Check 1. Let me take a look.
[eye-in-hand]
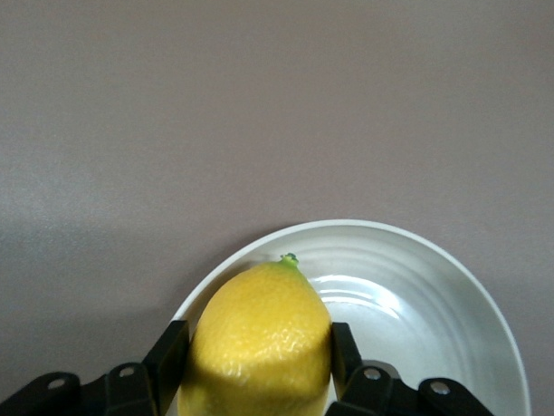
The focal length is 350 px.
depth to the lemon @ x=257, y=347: 12.5cm
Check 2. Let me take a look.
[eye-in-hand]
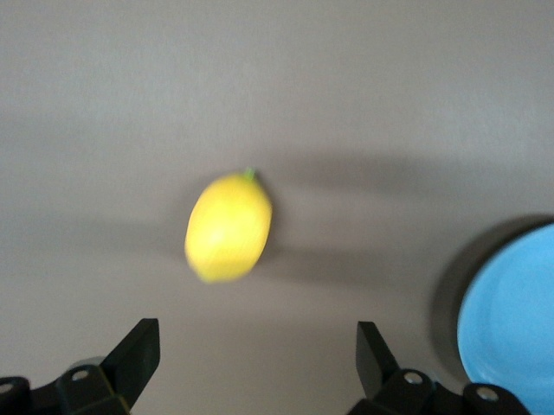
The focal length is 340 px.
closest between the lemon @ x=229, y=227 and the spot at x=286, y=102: the lemon @ x=229, y=227
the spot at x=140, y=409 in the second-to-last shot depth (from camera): 8.6cm
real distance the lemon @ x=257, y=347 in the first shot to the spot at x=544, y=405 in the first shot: 19.7cm
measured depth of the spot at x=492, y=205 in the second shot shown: 30.2cm
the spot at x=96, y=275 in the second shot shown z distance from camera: 31.8cm
